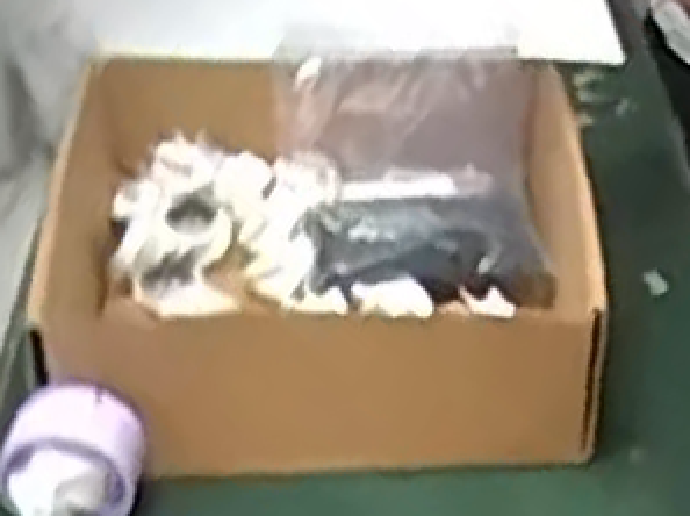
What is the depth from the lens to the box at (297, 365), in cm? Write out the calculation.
Edges: (31, 272), (606, 272)
True size across the view ≈ 24.2 cm
Size in the image = 606 - 31 = 575 px
Focal length ≈ 1640 px
Depth = focal length * true size / size in the image = 1640 * 24.2 / 575 = 69.0 cm
